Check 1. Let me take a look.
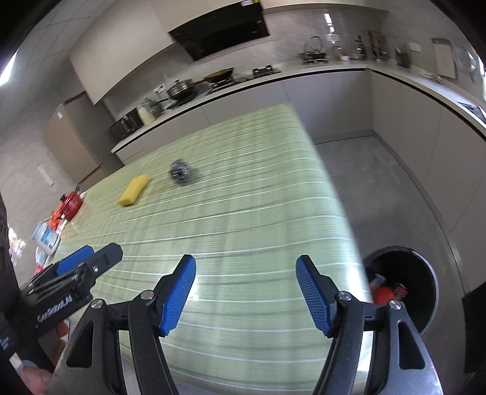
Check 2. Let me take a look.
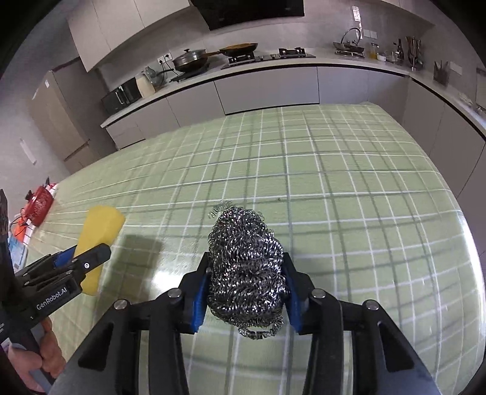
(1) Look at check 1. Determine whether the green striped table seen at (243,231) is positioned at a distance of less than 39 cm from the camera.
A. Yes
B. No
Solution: A
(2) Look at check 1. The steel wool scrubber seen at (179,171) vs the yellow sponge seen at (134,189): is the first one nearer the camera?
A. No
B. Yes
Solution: B
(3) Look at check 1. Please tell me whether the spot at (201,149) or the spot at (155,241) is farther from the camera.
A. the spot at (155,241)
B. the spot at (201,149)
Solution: B
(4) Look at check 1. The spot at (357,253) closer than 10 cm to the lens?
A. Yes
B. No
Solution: B
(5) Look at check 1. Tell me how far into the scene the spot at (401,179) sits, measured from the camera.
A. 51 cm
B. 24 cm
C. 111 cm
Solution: C
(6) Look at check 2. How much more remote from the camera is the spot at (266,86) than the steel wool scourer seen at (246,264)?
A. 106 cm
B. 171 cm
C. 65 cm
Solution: A
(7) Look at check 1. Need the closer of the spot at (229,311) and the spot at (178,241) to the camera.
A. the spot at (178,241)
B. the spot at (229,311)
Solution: B
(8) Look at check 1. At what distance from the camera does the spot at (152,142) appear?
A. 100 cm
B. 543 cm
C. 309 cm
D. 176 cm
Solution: D
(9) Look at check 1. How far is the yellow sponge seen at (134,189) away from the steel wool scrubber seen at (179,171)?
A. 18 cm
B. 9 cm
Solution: A
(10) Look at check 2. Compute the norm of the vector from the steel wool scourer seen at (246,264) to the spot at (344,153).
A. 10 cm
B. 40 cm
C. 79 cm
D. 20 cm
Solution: D
